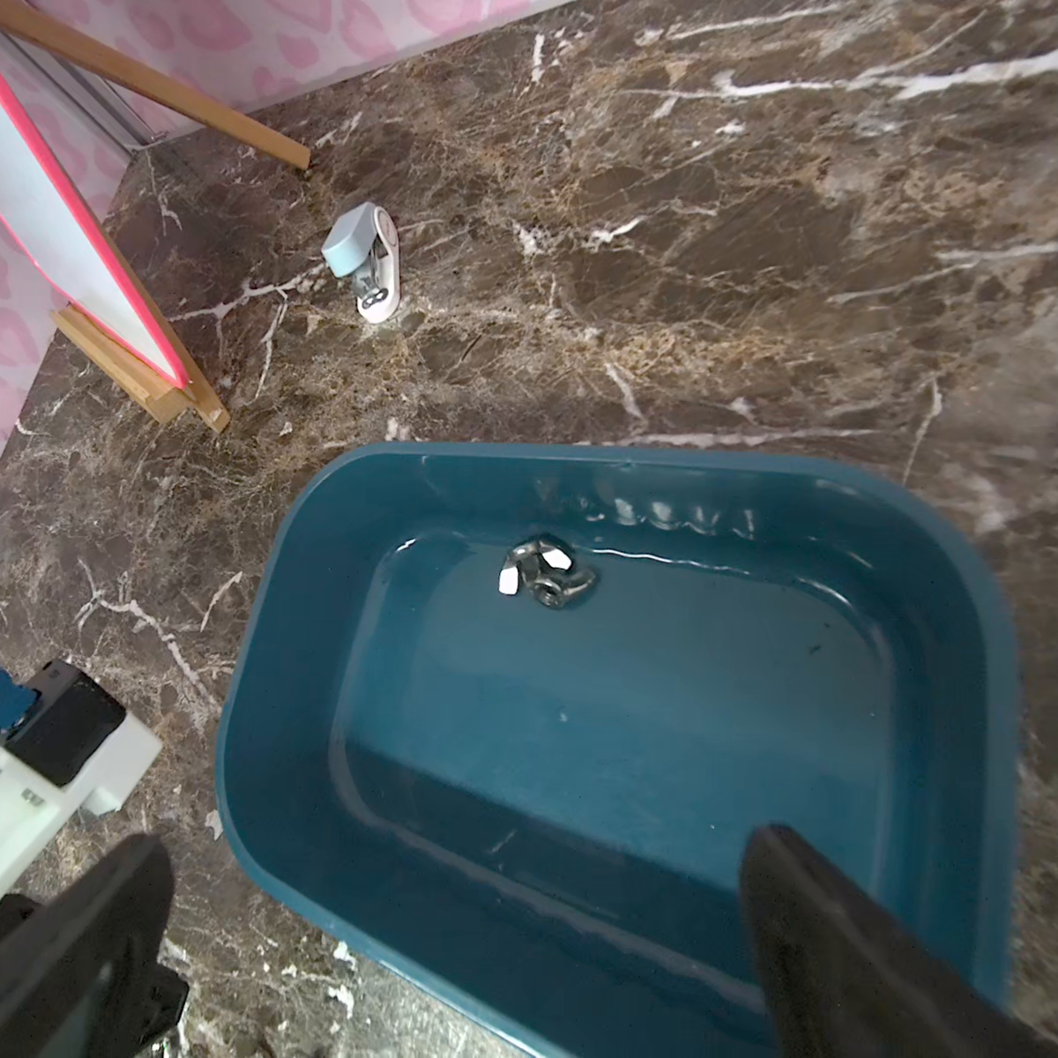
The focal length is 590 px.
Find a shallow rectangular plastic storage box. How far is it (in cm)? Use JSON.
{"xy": [501, 777], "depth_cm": 24.8}
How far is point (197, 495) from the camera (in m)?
0.407
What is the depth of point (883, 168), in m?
0.253
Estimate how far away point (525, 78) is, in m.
0.377
